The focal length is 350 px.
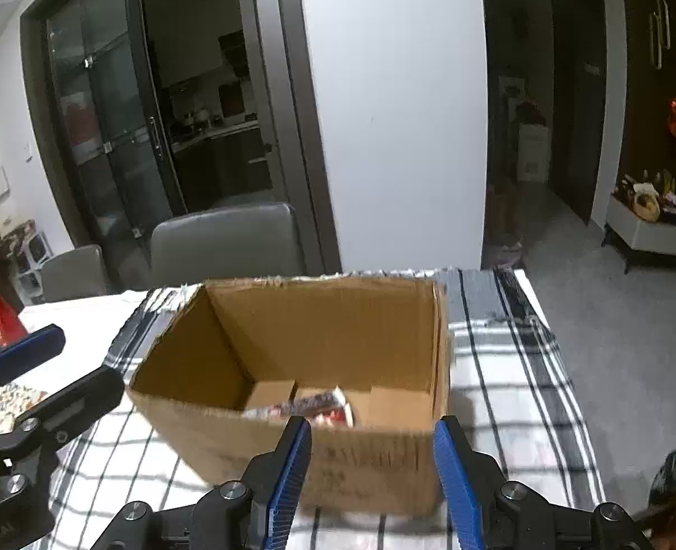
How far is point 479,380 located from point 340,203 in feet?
3.533

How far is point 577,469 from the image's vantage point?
0.234 metres

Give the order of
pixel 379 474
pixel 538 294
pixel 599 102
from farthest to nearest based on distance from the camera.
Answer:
pixel 599 102
pixel 538 294
pixel 379 474

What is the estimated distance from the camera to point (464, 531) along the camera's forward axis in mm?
64

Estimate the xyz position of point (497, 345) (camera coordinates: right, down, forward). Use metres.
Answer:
(0.200, 0.085, 0.398)

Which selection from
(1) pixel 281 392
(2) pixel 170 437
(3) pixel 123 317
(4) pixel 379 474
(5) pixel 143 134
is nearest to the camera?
(4) pixel 379 474

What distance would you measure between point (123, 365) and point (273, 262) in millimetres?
333

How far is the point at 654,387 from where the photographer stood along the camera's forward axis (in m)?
0.949

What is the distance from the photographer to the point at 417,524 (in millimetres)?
236

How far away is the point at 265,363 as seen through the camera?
0.379 m

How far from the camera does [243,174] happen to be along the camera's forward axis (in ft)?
10.979

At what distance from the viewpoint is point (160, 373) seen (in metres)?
0.261

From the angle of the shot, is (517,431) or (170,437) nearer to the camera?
(170,437)

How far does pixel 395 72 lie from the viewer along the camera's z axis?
103.1 centimetres

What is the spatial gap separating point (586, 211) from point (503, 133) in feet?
3.725

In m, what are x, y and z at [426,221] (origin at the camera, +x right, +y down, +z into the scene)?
(0.342, -0.218, 1.329)

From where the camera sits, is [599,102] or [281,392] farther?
[599,102]

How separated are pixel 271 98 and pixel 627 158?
6.873ft

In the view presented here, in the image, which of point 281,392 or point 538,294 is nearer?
point 281,392

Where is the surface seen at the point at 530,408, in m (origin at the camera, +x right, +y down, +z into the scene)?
(0.208, 0.138, 0.311)

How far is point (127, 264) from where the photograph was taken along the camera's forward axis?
1.806 m

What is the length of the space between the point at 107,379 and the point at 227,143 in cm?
352.2

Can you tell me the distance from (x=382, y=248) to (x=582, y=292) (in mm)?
1133
